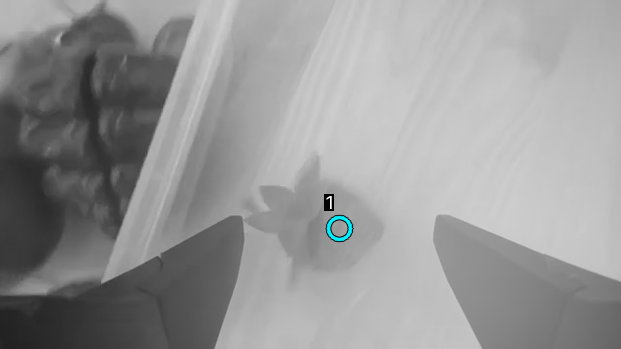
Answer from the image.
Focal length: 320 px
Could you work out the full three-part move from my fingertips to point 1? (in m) Left: 0.002 m / up: 0.008 m / back: 0.012 m.
